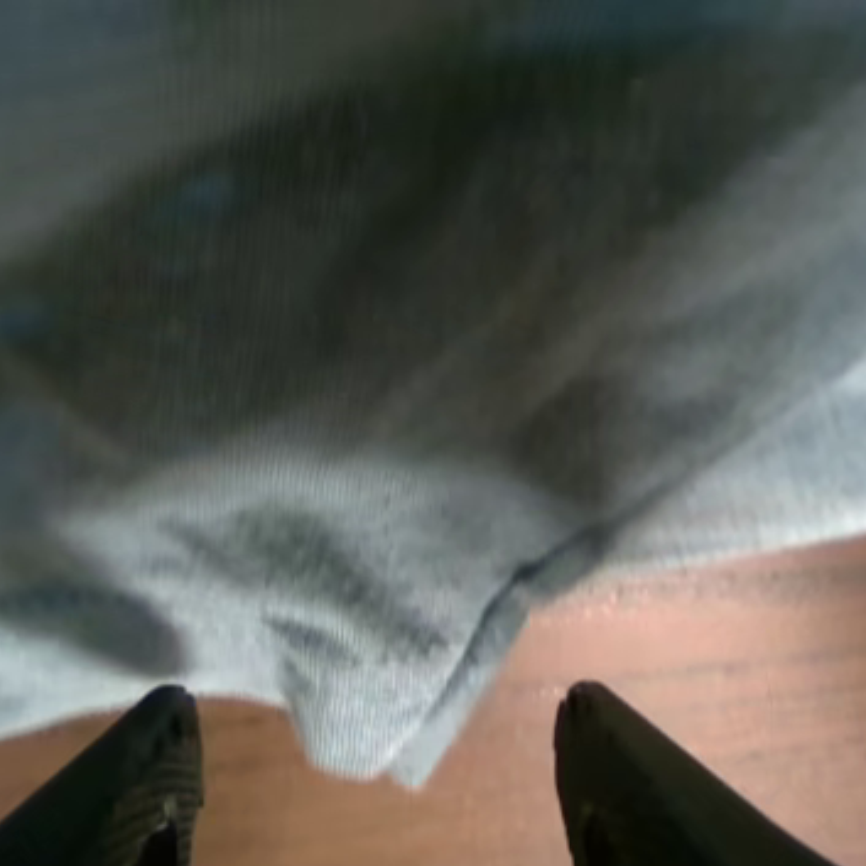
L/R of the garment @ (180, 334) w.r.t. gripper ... left
